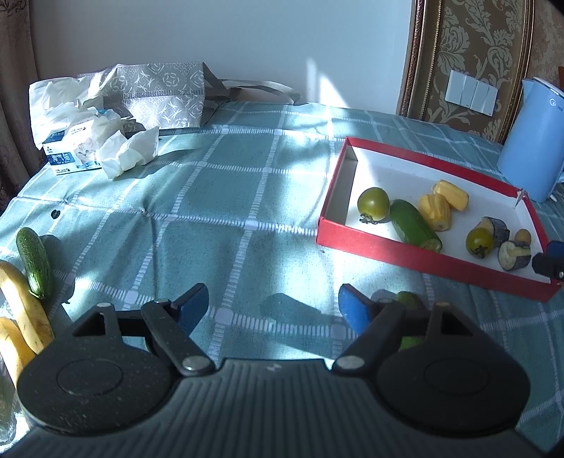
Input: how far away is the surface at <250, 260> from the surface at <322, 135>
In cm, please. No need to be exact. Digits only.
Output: 27
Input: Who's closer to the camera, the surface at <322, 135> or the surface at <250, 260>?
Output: surface at <250, 260>
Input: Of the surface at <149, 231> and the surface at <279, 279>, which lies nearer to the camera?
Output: surface at <279, 279>
